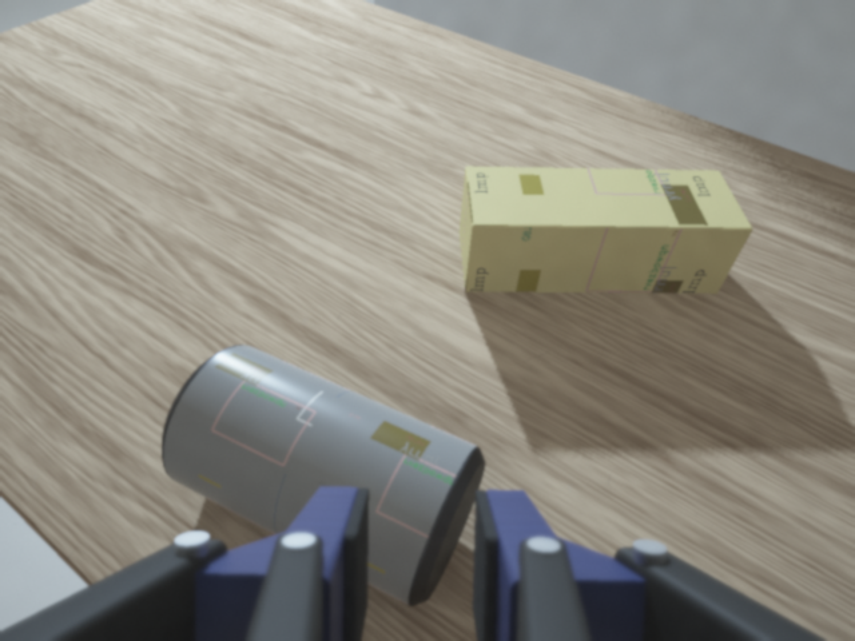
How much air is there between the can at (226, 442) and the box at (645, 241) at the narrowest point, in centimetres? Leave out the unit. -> 11.9
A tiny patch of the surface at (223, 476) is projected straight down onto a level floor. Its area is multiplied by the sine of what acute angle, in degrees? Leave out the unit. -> 30
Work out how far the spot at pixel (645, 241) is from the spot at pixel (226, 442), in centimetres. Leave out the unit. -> 24.9
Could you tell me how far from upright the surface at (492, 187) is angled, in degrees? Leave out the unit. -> 90
